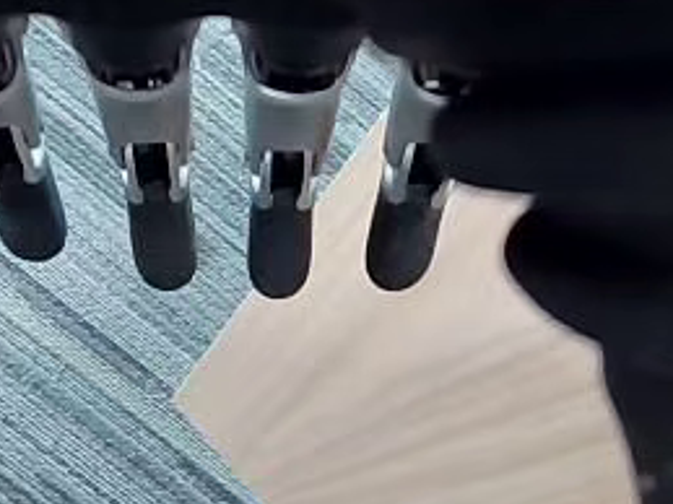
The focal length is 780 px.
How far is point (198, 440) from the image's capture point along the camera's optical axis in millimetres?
566

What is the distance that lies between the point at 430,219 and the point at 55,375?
46.4 centimetres

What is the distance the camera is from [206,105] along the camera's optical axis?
2.358 ft

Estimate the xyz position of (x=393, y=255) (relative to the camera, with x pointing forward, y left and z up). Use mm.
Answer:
(157, -11, -1)

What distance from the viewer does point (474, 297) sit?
0.301 meters

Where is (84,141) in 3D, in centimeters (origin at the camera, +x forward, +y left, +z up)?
(65.1, 20.5, 8.8)

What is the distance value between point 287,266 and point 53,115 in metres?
0.521

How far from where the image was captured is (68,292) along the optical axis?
582 millimetres

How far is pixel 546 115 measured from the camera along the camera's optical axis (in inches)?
2.13

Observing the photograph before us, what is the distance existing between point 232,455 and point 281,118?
1.244 ft

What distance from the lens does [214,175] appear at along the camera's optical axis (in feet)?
2.257

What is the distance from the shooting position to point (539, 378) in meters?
0.301

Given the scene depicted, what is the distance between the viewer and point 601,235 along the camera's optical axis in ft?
0.183

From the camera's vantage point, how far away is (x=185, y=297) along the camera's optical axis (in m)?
0.620

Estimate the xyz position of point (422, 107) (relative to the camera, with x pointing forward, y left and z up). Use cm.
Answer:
(11.5, -1.1, 1.9)
